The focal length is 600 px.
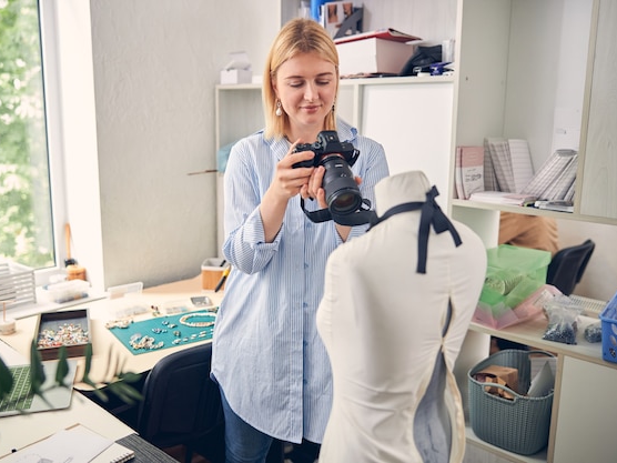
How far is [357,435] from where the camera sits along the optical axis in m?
0.94

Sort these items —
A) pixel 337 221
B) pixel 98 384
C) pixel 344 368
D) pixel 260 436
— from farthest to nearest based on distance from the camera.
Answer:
1. pixel 260 436
2. pixel 337 221
3. pixel 344 368
4. pixel 98 384

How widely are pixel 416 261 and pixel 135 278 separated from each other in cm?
204

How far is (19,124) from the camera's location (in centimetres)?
254

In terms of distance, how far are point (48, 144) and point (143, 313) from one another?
929 mm

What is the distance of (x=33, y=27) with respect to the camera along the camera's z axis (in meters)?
2.53

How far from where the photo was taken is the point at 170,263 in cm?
281

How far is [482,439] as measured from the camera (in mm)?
1972

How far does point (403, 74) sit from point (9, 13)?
1626mm

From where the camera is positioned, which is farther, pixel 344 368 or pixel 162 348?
pixel 162 348

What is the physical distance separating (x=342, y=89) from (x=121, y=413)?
151 centimetres

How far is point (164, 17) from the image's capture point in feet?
8.54

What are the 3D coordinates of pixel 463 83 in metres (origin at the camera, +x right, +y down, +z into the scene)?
(0.49, -0.47, 1.93)

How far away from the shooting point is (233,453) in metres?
1.57

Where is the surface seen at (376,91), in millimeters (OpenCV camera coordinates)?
(250, -513, 2208)

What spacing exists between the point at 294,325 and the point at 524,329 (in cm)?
84

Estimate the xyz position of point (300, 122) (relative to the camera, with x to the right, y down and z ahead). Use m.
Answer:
(-0.02, -0.28, 1.52)

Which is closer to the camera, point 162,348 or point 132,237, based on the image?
point 162,348

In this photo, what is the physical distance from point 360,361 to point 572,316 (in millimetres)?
1187

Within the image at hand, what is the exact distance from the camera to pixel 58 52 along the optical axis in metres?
2.58

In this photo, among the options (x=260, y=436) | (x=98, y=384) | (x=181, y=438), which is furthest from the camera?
(x=181, y=438)

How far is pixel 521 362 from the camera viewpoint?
206cm

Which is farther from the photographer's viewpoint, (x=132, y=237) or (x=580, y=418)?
(x=132, y=237)
